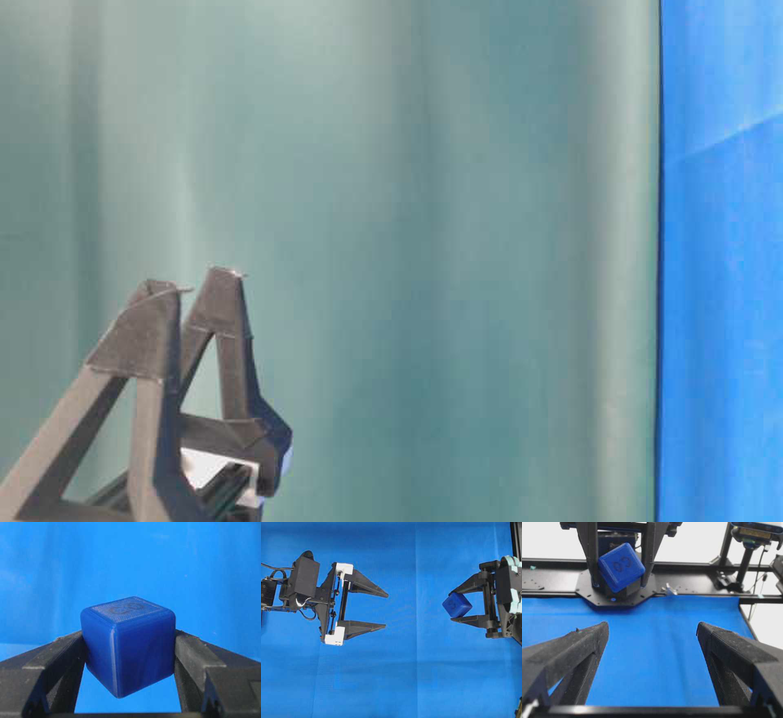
Check which of the block at (x=128, y=645) and the surface at (x=250, y=689) is farther from the camera.

It's the block at (x=128, y=645).

Can you tell if the surface at (x=195, y=666) is more than 0.055 m away from the camera? Return a boolean.

true

I want to know how far the surface at (x=257, y=541) is from the camera. No need to be exact.

Looks like 0.49 m.

Range to the surface at (x=177, y=635)? No need to be exact.

Estimated at 0.14 m.

Depth check: which is nearer the camera, the surface at (x=150, y=703) or the surface at (x=137, y=550)?

The surface at (x=150, y=703) sits closer.

